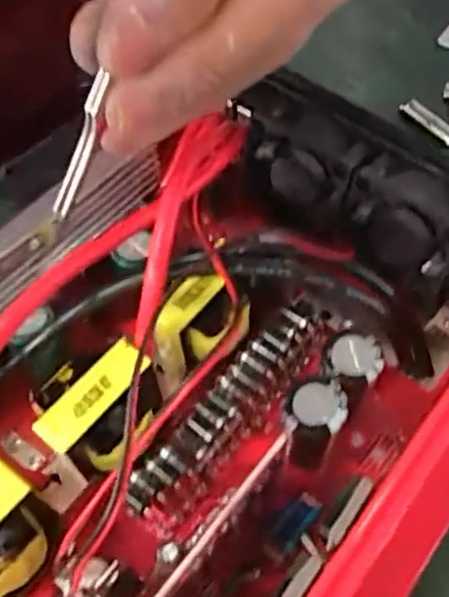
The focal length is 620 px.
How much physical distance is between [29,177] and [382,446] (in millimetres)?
194

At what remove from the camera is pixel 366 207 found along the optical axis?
0.201 metres

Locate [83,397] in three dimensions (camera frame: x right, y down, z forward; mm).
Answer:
(-38, 27, 167)

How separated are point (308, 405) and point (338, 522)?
0.030 metres

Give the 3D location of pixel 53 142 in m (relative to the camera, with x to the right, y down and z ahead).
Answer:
(-0.076, -0.070, 0.285)

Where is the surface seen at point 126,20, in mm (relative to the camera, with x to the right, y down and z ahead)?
(-20, -56, 128)

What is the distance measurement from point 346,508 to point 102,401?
0.229ft

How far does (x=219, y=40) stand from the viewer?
136 millimetres

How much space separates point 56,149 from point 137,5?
0.552 feet

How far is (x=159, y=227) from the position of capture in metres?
0.163

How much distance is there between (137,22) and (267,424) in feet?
0.388

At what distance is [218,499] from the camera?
7.14 inches

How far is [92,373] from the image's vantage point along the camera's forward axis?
0.170 meters

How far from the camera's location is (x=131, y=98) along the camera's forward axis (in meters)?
0.143

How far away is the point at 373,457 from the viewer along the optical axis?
0.185 metres

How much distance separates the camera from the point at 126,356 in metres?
0.172

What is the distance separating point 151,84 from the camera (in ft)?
0.465
